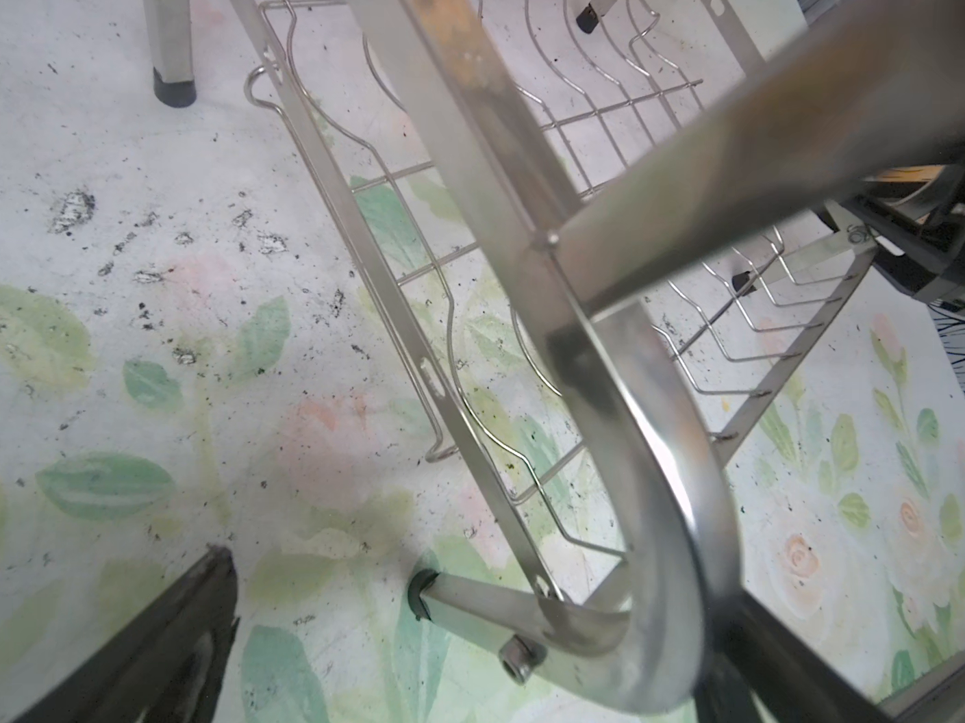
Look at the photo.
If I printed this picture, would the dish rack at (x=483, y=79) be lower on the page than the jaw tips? no
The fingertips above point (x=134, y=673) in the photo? yes
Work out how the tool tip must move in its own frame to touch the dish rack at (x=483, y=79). 0.005m right, 0.086m up and 0.015m forward
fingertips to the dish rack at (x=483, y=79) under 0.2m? yes
